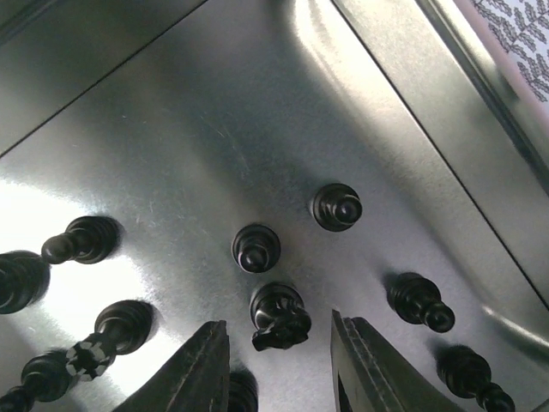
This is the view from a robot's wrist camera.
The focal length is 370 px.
> Depth to the spot at 377,390, please. Use cm.
About 6.3 cm
> For this image, determine the depth of the spot at 40,108. Use cm.
About 12.4 cm
> Range to the spot at 19,343? Use cm.
About 12.6 cm
> Tell me the distance from the viewpoint to the spot at 67,197. Use cm.
About 12.4 cm
> Tell me the distance from the viewpoint to the spot at 455,196. Use cm.
About 12.5 cm
> Based on this photo, what's the distance between the spot at 19,343 and the spot at 377,390? Use cm.
About 12.3 cm
> From this vantage point, how far off is the spot at 340,32? Use cm.
About 12.2 cm
